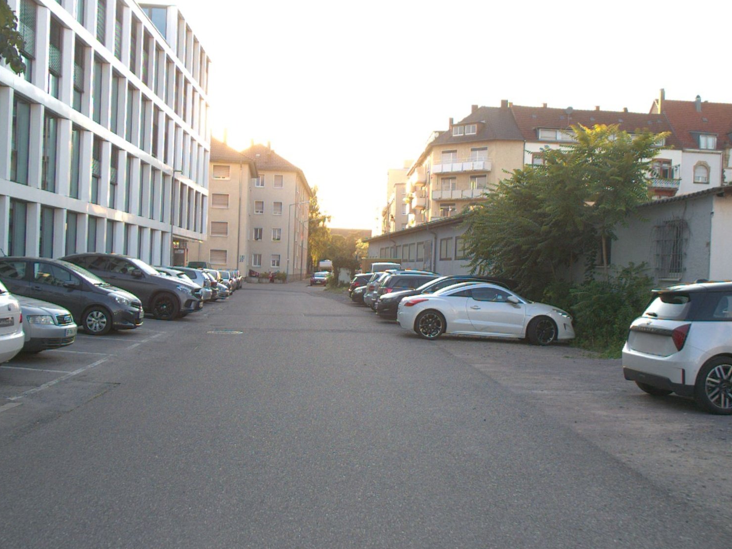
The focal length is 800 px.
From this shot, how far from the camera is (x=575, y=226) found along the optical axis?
835 inches

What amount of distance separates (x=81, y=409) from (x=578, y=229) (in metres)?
15.8

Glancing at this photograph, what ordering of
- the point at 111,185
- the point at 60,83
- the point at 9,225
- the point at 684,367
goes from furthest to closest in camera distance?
the point at 111,185
the point at 60,83
the point at 9,225
the point at 684,367

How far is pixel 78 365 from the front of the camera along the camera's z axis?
11.9 m

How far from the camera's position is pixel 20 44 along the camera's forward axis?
8.74 meters

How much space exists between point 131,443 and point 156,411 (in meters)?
1.46

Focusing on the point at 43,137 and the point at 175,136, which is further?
the point at 175,136

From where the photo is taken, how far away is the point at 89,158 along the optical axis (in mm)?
34079

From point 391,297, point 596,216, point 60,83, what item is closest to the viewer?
point 596,216

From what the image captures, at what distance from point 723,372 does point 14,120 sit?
2389 cm

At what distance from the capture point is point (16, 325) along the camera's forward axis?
10.3 metres

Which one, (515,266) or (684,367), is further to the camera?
(515,266)

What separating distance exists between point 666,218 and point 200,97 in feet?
157

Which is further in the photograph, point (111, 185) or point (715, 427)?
point (111, 185)

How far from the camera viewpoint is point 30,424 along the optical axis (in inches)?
304

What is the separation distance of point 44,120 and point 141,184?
16.0 m

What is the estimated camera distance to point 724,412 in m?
8.87

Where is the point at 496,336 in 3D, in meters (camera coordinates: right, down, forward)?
(3.22, 1.47, 19.80)

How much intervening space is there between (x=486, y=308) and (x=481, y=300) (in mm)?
210

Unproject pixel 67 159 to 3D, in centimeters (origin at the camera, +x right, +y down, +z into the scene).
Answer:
(-1187, -434, 3133)

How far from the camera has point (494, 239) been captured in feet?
82.0

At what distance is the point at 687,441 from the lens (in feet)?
24.4

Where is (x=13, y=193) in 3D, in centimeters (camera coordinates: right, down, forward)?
(-1174, -258, 2623)
